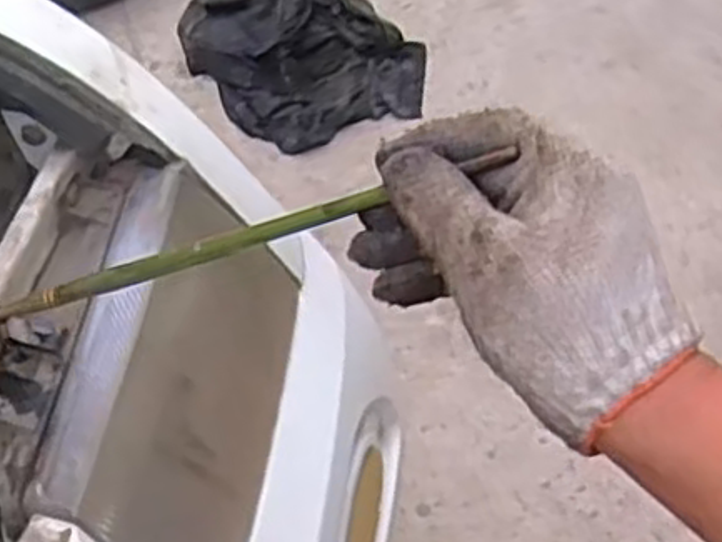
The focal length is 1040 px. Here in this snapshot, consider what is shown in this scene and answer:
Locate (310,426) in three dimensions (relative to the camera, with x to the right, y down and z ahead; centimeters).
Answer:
(-3.4, 10.5, 70.9)

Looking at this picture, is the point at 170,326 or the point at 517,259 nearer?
the point at 517,259

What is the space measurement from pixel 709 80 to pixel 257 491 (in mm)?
1486

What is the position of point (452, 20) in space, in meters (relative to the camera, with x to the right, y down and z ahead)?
(0.170, -0.466, 1.950)

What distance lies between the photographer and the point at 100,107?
637 millimetres

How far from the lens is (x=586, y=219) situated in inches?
14.46

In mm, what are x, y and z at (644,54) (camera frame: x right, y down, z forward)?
(509, -392, 1922)

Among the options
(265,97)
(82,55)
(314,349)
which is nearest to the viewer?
(82,55)

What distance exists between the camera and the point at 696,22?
194.7 cm

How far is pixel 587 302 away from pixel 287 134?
1422 mm

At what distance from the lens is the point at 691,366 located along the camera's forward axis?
366 mm

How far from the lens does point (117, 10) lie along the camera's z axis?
1.858 m

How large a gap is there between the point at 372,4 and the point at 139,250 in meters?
1.442

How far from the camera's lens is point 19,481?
54.6cm

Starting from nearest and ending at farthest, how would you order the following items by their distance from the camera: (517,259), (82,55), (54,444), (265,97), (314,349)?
(517,259)
(54,444)
(82,55)
(314,349)
(265,97)

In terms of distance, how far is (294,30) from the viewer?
181.8cm

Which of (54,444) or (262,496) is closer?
(54,444)

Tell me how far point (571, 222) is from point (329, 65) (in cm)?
149.1

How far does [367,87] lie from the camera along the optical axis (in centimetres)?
179.2

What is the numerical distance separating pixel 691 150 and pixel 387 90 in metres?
0.521

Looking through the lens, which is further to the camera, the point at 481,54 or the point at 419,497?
the point at 481,54

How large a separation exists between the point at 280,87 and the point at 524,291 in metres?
1.456

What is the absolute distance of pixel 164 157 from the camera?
66.0cm
